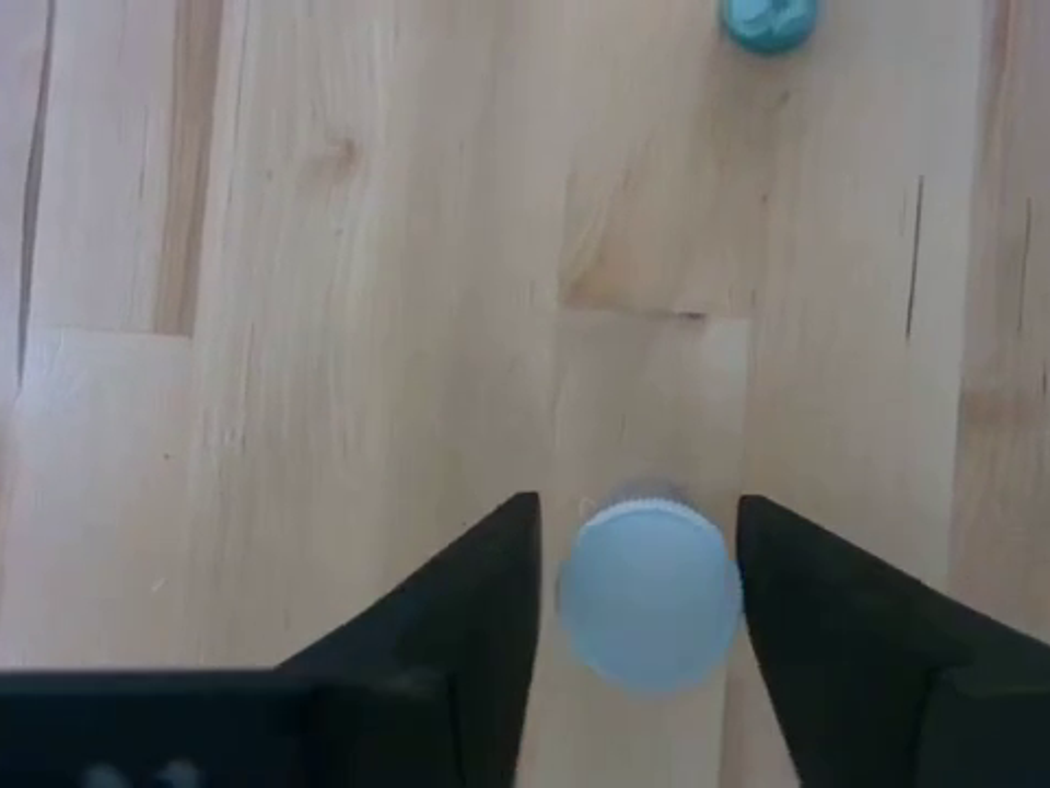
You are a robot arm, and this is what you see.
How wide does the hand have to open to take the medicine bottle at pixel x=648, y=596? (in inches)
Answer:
1.1 inches.
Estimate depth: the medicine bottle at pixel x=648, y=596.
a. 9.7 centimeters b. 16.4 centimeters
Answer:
a
